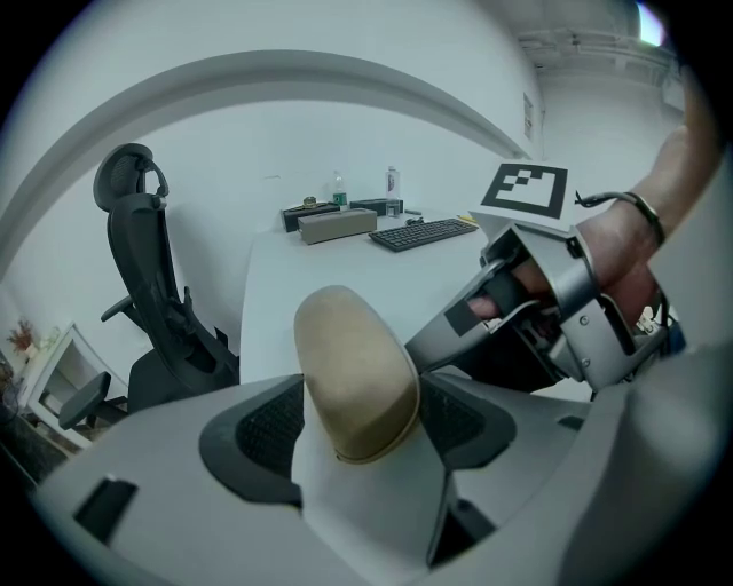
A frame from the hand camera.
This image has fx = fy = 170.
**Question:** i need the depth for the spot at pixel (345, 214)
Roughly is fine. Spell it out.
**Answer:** fifty-two centimetres

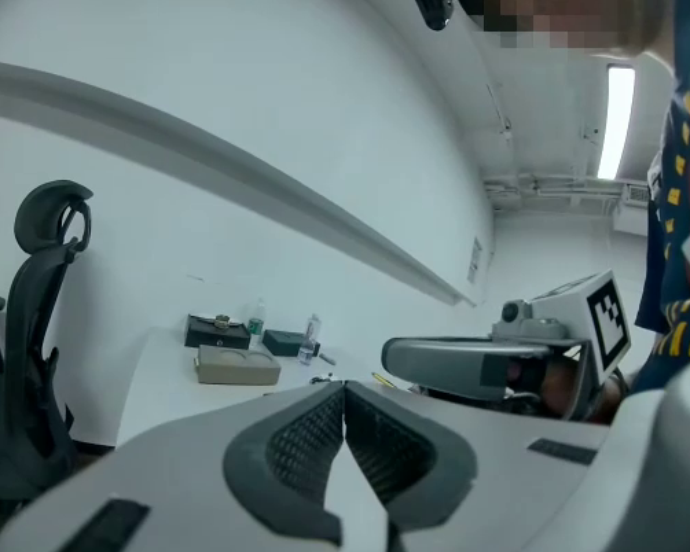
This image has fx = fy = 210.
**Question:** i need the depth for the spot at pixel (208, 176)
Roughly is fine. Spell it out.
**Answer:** sixty-eight centimetres

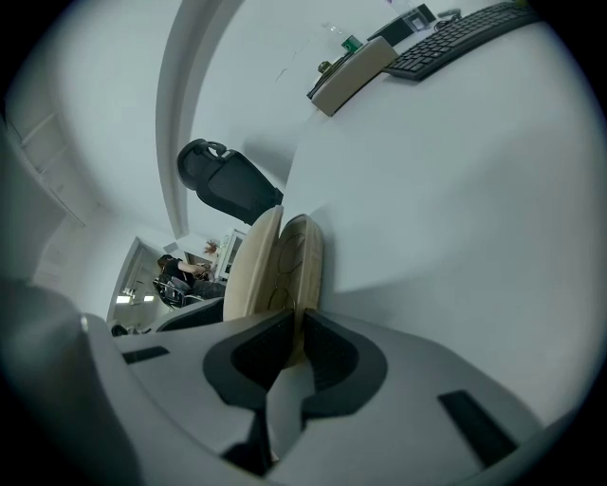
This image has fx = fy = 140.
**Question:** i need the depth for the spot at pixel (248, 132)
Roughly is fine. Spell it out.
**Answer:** sixty-six centimetres

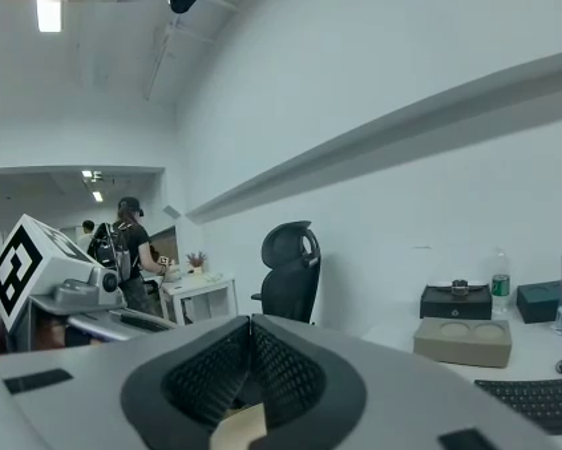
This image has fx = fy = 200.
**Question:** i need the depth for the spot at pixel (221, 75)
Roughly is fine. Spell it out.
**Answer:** one hundred forty-three centimetres

